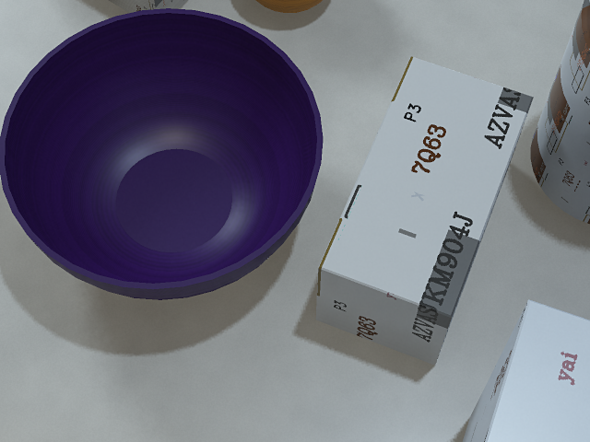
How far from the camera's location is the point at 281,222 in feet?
1.90

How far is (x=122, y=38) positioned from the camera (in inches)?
23.62

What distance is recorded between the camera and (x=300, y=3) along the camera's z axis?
64.5 centimetres

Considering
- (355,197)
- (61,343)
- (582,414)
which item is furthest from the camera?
(61,343)

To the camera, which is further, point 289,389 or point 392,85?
point 392,85

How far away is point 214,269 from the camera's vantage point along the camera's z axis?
0.58m

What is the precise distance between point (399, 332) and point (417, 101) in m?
0.12

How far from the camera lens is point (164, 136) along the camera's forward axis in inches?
24.79

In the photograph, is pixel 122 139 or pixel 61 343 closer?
pixel 61 343

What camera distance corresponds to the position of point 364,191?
543 mm

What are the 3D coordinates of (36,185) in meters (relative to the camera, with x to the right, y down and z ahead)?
(-0.136, -0.019, 0.582)

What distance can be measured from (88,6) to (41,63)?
11.3cm

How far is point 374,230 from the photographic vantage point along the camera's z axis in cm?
53.3

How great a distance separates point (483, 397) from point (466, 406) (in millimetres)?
65

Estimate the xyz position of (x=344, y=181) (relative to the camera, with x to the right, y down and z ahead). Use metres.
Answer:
(0.028, -0.022, 0.624)

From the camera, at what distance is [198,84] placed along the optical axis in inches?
24.49

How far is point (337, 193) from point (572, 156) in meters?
0.13
